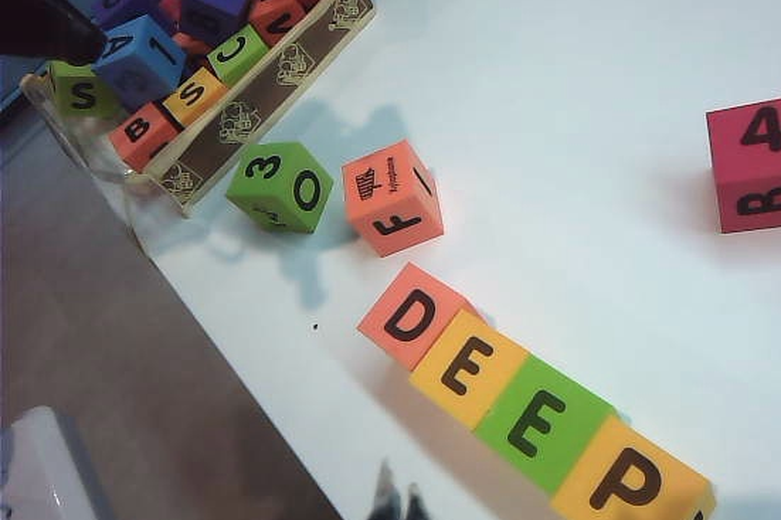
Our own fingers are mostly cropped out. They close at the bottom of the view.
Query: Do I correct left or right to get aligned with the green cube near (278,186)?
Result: Left.
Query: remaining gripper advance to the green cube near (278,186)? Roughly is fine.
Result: That'd be 36cm.
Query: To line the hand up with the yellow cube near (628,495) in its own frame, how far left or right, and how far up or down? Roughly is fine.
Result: It's 8cm right and 15cm down.
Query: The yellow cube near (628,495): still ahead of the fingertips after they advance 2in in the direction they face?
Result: yes
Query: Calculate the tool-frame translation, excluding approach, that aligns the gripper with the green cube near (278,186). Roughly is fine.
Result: You'd move 13cm left and 12cm down.
